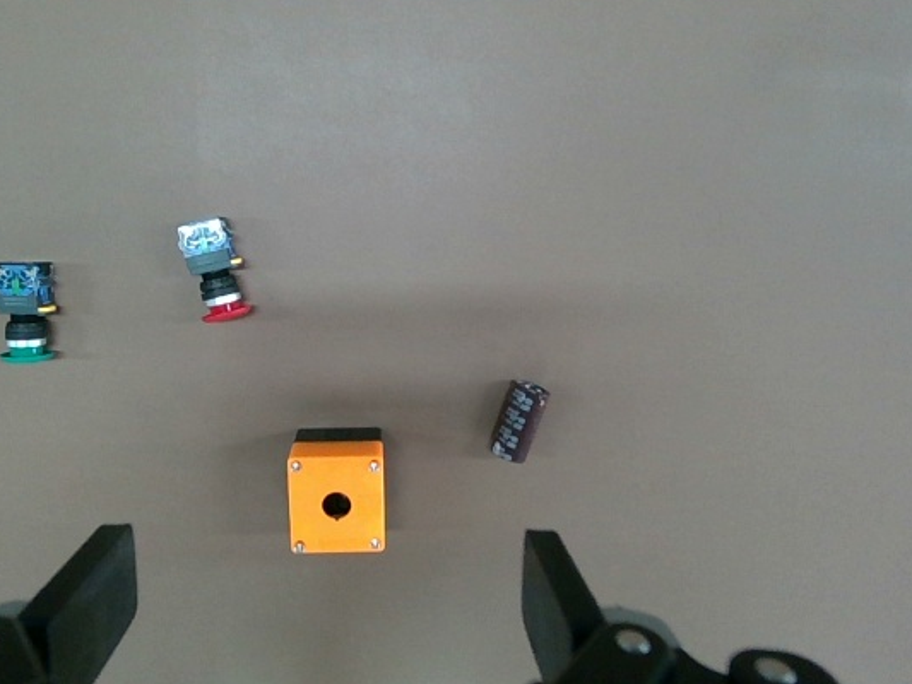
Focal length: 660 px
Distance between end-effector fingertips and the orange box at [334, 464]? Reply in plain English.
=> approx 33.9 centimeters
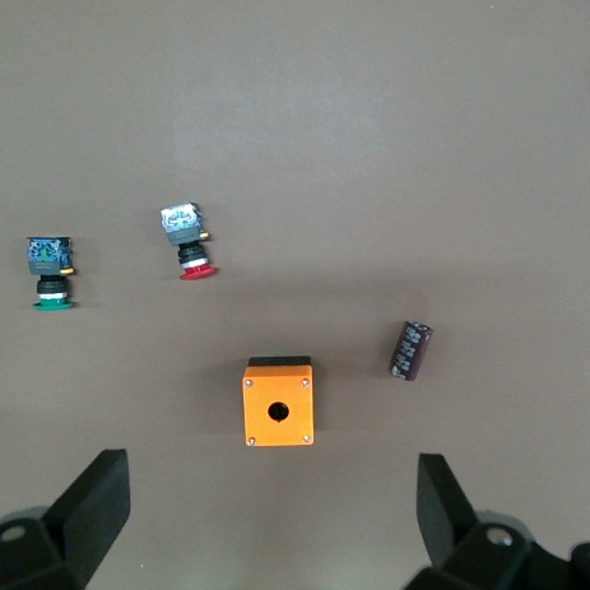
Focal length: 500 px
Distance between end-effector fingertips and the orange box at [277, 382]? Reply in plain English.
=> approx 35.1 centimeters
